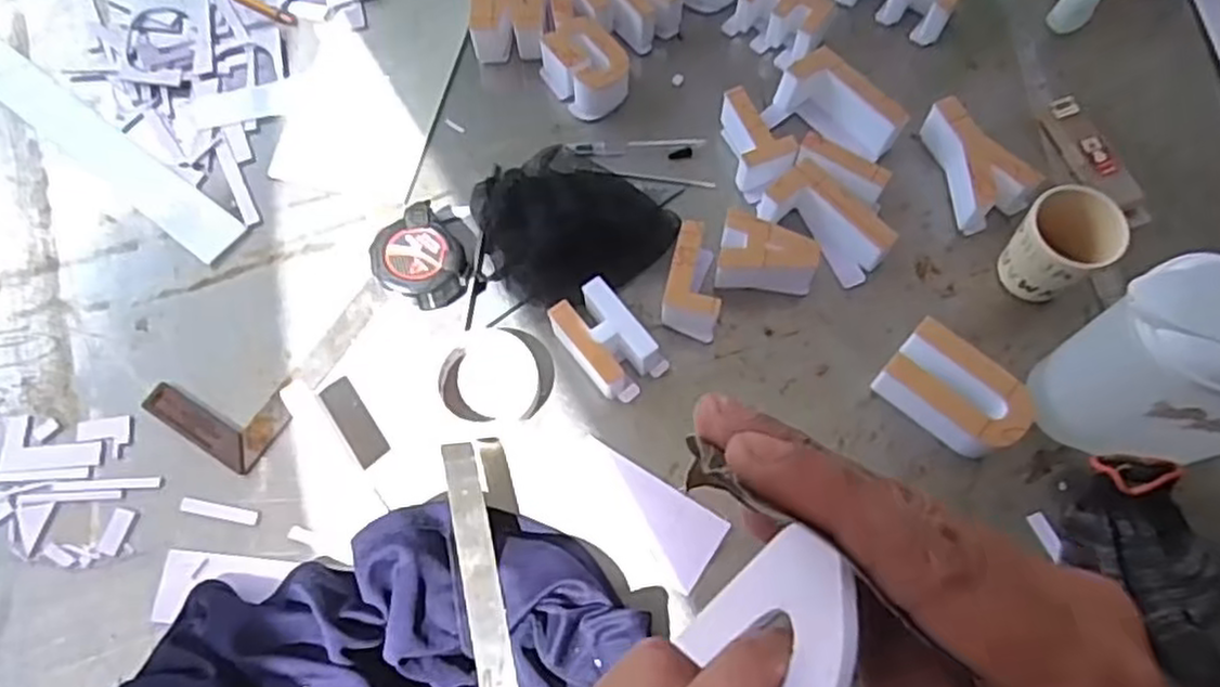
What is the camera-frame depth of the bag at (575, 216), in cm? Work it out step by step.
Opposite edges: (472, 217), (679, 217)
True size across the line of sight ≈ 18.5 cm
Size in pixels = 679 - 472 = 207 px
Focal length ≈ 790 px
Distance = focal length × true size / size in pixels = 790 × 18.5 / 207 = 70.6 cm
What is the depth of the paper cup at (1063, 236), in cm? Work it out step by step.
Opposite edges: (997, 278), (1120, 208)
True size across the line of sight ≈ 12.0 cm
Size in pixels = √((1120 - 997)² + (278 - 208)²) = 142 px
Distance = focal length × true size / size in pixels = 790 × 12.0 / 142 = 66.8 cm
